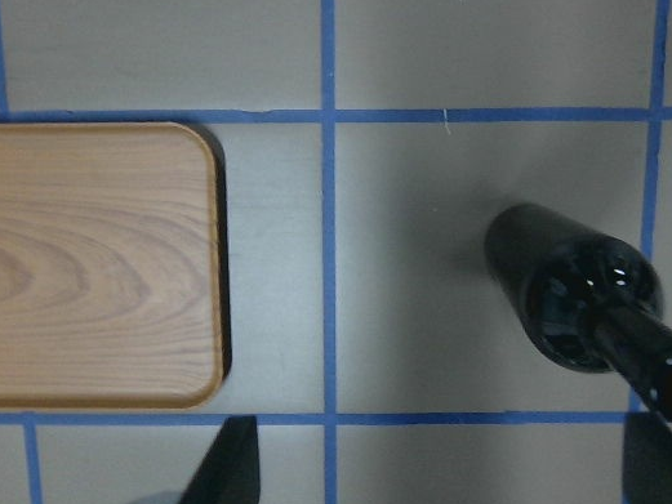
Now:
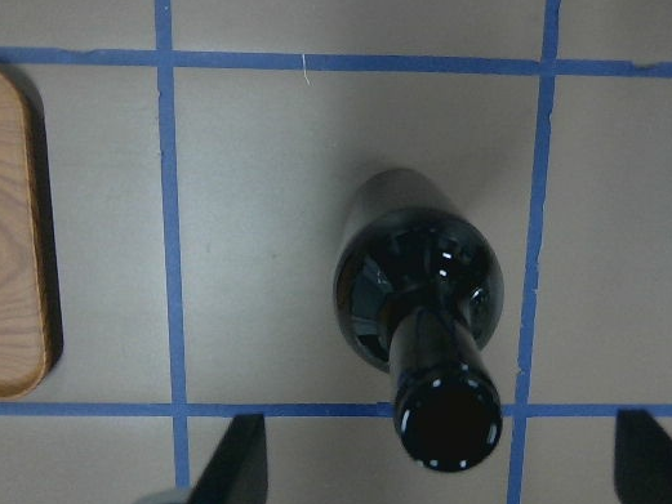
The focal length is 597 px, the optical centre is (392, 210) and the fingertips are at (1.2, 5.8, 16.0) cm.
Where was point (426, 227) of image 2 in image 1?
[594, 250]
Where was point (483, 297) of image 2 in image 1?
[655, 303]
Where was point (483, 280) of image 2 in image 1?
[652, 289]
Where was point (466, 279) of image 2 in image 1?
[639, 289]
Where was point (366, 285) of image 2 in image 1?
[554, 298]
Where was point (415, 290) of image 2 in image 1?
[602, 300]
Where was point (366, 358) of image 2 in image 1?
[552, 356]
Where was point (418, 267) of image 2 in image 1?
[599, 282]
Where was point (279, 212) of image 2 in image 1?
[421, 243]
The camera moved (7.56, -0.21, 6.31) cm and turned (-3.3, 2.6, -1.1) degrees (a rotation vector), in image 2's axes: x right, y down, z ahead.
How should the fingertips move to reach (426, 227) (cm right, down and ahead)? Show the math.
Match in image 1: (594, 250)
Lens distortion: small
Corrected for the turn = (594, 250) rotated by (3.3, -2.6, 1.1) degrees = (563, 219)
Parallax in x = 563 - 426 = 137 px
Pixels from centre = 563 - 392 = 171 px
Depth = (focal length * move right - pixels from centre * move ahead) / parallax = (597 * 7.56 - 171 * 6.31) / 137 = (4513.32 - 1079.01) / 137 = 3434.31 / 137 = 25.1 cm
Right of the camera = (x - centre x) * depth / focal length = (426 - 392) * 25.1 / 597 = 1.4 cm
Down from the camera = (y - centre y) * depth / focal length = (227 - 210) * 25.1 / 597 = 0.7 cm
Offset = (right, down, depth) - fingertips = (1.4, 0.7, 25.1) - (1.2, 5.8, 16.0) = (0.2, -5.1, 9.1) cm
If I closed now, would that point be between the fingertips? no
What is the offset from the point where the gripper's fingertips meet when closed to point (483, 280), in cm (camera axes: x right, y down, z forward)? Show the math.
Match in image 1: (652, 289)
Lens distortion: small
Corrected for the turn = (652, 289) rotated by (3.3, -2.6, 1.1) degrees = (618, 258)
Parallax in x = 618 - 483 = 135 px
Pixels from centre = 618 - 392 = 226 px
Depth = (focal length * move right - pixels from centre * move ahead) / parallax = (597 * 7.56 - 226 * 6.31) / 135 = (4513.32 - 1426.06) / 135 = 3087.26 / 135 = 22.9 cm
Right of the camera = (x - centre x) * depth / focal length = (483 - 392) * 22.9 / 597 = 3.5 cm
Down from the camera = (y - centre y) * depth / focal length = (280 - 210) * 22.9 / 597 = 2.7 cm
Offset = (right, down, depth) - fingertips = (3.5, 2.7, 22.9) - (1.2, 5.8, 16.0) = (2.3, -3.1, 6.9) cm
If I closed now, would that point be between the fingertips? no
